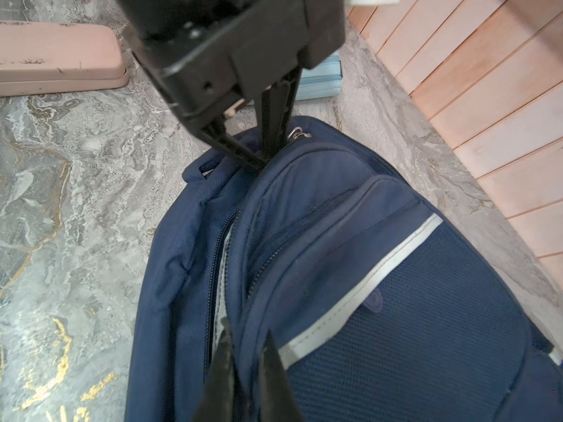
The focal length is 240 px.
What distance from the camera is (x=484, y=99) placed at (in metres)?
0.47

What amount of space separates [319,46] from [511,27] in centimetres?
52.3

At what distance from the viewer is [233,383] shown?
0.07 m

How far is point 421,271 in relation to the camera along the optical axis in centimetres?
18.1

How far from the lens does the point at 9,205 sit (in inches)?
6.56

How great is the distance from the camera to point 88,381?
0.15m

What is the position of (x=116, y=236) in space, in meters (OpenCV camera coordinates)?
(-0.151, 0.022, 0.194)

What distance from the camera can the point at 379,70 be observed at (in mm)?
514

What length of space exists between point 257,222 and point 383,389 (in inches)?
4.24

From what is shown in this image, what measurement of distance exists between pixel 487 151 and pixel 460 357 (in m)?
0.44

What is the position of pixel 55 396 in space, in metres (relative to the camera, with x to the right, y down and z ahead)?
(-0.156, 0.120, 0.141)

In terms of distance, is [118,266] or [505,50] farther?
[505,50]

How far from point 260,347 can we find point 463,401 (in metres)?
0.15

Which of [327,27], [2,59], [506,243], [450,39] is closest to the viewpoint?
[327,27]

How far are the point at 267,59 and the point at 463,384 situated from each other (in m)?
0.20

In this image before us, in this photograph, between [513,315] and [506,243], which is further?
[506,243]

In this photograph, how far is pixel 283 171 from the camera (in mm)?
141

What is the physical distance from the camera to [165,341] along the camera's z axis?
119 millimetres

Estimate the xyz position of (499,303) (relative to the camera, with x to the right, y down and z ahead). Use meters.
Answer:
(0.155, 0.062, 0.202)

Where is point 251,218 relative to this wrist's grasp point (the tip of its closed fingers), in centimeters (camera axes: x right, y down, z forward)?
(0.2, -4.5, 1.9)

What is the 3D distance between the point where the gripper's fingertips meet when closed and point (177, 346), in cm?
5.7

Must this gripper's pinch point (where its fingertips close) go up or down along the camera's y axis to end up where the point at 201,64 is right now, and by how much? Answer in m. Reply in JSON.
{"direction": "up", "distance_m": 0.086}

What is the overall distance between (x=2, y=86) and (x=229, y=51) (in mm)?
297

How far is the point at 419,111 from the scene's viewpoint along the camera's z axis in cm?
49.9

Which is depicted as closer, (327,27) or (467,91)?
(327,27)

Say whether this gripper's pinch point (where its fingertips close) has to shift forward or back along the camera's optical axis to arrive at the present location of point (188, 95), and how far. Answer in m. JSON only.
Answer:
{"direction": "back", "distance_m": 0.030}

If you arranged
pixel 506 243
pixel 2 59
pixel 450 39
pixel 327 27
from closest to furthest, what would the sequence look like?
pixel 327 27, pixel 2 59, pixel 506 243, pixel 450 39
